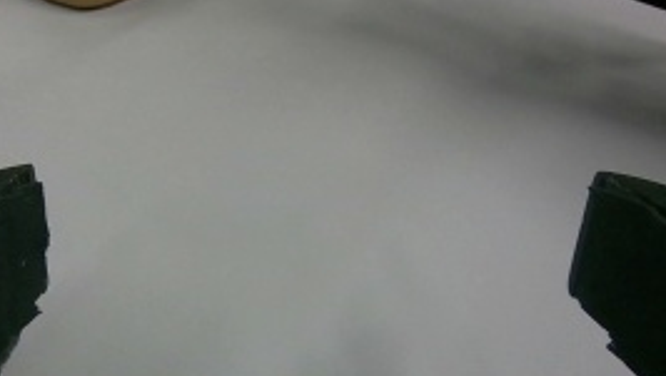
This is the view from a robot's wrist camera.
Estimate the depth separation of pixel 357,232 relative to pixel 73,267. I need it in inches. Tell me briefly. It's 1.8 in farther away.
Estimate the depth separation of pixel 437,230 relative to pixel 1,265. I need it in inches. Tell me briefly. It's 6.1 in farther away.
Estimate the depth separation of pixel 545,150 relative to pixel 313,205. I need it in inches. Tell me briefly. It's 2.7 in farther away.
